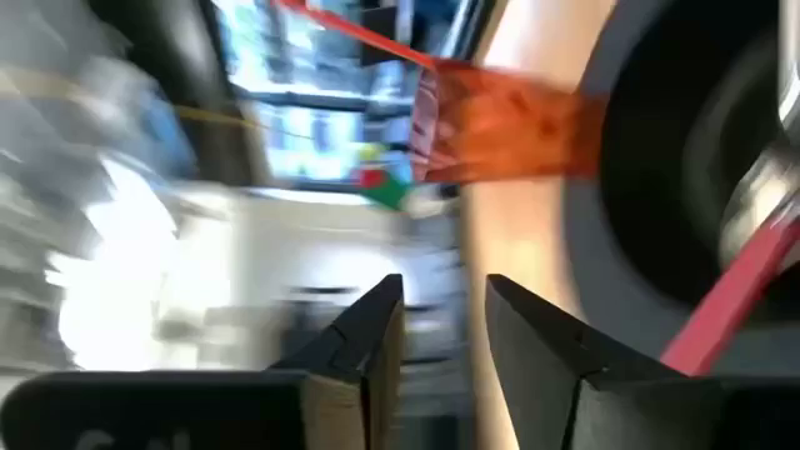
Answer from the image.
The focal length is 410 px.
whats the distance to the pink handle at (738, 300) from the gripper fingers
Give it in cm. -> My estimate: 13.0 centimetres.
